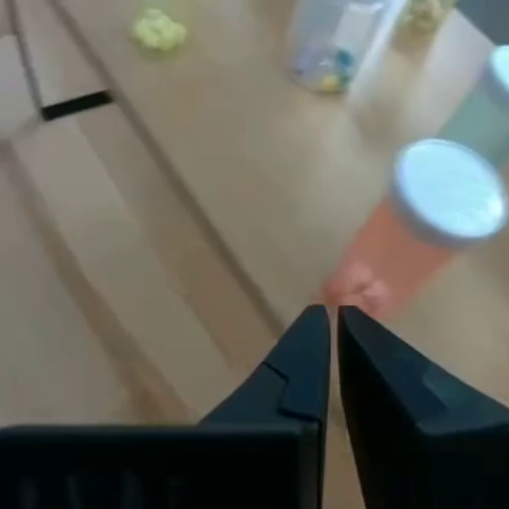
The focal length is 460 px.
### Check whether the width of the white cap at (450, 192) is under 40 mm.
Yes.

